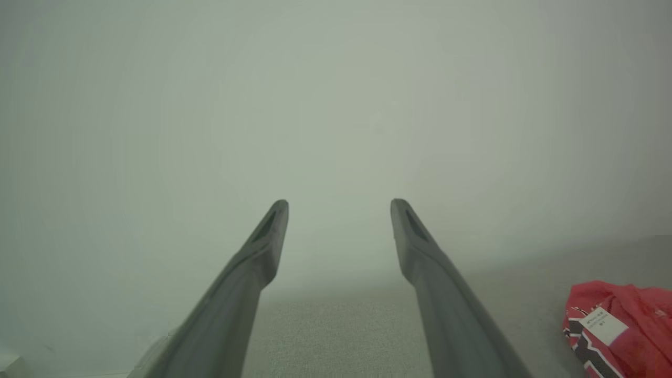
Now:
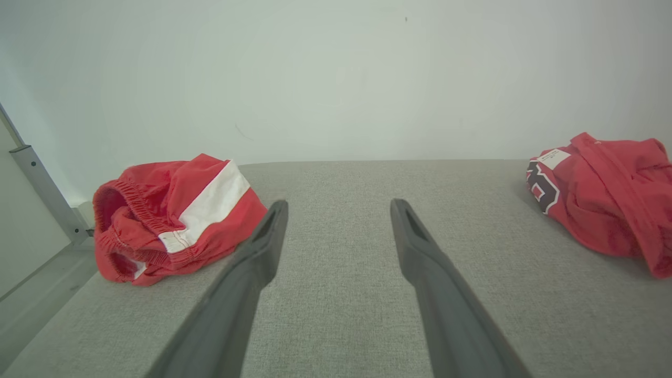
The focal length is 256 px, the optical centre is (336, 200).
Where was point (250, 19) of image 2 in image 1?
[215, 148]
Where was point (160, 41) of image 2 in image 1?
[114, 176]
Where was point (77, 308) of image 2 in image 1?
out of view
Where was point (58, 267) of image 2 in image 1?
out of view
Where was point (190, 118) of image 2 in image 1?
[150, 253]
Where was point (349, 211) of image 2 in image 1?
out of view
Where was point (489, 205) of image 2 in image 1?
out of view
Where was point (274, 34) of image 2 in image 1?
[243, 161]
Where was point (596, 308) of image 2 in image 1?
out of view
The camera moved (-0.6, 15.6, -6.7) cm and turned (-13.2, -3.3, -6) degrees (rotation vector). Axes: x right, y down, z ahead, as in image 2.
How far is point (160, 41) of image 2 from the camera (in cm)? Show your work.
In image 1: (114, 176)
Lens distortion: too large to triangulate
Depth by eye ≈ 57.2 cm
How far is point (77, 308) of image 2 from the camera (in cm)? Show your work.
In image 1: out of view, so can't triangulate
Depth by eye ≈ 24.6 cm
